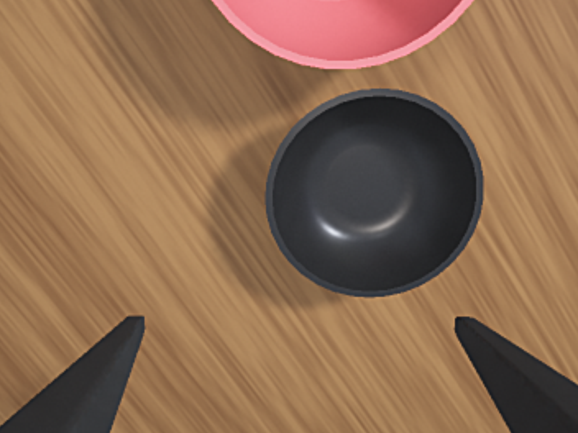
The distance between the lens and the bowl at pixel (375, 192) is 25 cm.
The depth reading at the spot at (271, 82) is 24 cm.
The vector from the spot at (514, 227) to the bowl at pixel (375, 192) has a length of 7 cm.
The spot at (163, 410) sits 29 cm from the camera.
